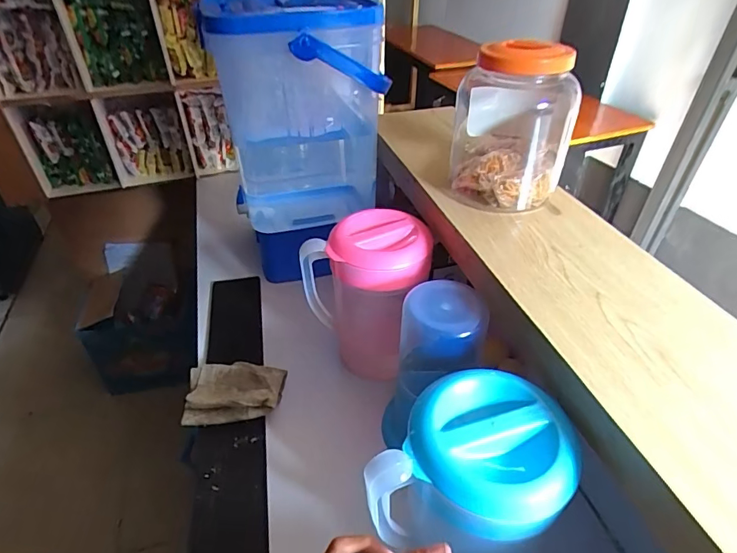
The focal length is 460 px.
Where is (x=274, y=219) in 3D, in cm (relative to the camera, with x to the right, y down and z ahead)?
(-19.3, -11.8, 94.5)

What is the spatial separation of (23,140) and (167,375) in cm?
79.7

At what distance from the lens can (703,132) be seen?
1.727m

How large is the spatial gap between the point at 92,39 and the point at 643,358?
1270 millimetres

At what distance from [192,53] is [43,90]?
0.370m

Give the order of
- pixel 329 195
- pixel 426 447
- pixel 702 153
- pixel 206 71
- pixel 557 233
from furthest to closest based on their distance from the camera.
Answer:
pixel 702 153 > pixel 206 71 > pixel 329 195 > pixel 557 233 > pixel 426 447

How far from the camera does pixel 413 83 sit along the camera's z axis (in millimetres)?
2391

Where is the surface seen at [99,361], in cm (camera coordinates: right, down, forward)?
(-89.1, 28.1, 151.2)

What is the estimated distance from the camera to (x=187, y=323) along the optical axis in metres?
1.619

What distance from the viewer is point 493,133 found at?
0.703 meters

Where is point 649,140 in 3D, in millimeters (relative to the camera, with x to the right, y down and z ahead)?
(1269, -612, 2065)

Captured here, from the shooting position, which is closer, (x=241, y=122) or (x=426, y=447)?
(x=426, y=447)

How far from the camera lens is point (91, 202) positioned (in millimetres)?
1483

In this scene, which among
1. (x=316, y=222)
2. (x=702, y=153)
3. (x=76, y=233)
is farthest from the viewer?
(x=702, y=153)

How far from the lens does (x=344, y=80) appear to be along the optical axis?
880 millimetres

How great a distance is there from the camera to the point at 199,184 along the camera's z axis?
1387mm

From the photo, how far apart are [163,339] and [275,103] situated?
1.090m

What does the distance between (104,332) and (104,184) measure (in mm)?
534

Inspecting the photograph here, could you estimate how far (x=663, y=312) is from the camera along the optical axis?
0.455 m

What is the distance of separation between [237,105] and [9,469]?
1.620 meters

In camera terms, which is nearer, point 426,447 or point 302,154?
point 426,447

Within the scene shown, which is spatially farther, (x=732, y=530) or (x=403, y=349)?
(x=403, y=349)

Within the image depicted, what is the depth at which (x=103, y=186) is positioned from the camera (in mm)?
1285
